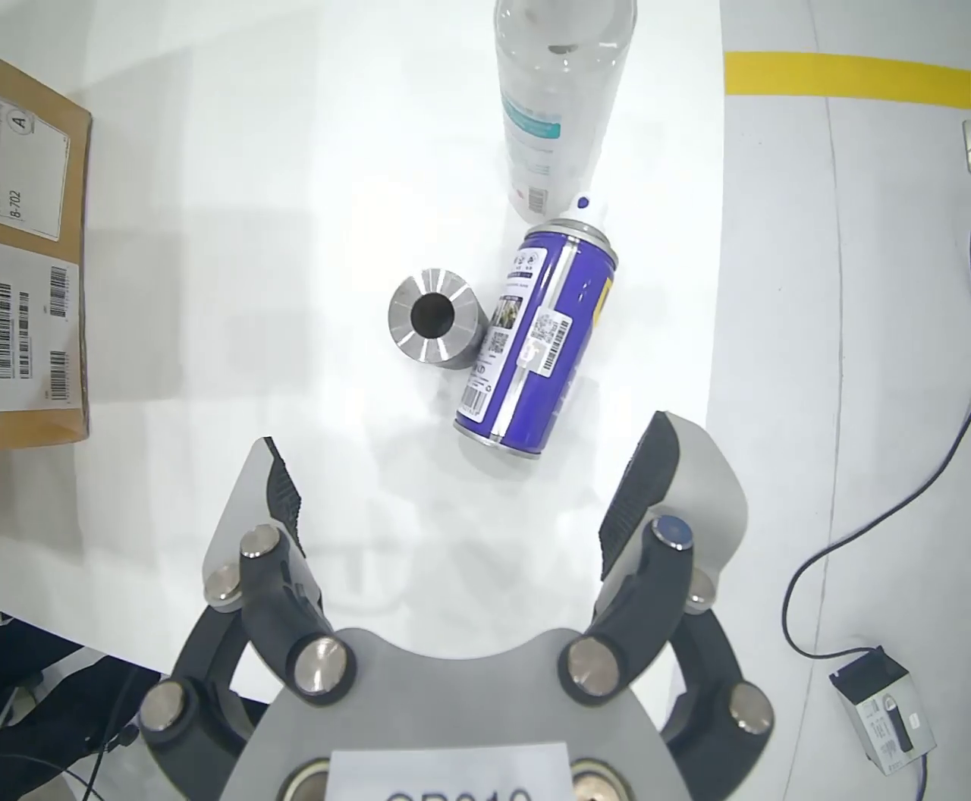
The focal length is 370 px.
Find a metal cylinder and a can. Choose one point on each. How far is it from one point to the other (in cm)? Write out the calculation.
Metal cylinder: at (436, 318), depth ~ 15.7 cm
Can: at (564, 265), depth ~ 14.9 cm
Gap in the image plane ~ 5.7 cm
Depth gap = 15.7 - 14.9 = 0.8 cm
Straight-line distance = sqrt(gap in the image plane**2 + depth gap**2) = sqrt(5.7**2 + 0.8**2) = 5.8 cm
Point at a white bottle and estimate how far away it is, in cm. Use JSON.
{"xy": [561, 54], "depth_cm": 9.2}
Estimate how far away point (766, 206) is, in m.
0.682
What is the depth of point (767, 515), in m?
0.687
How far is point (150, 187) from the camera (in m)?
0.231
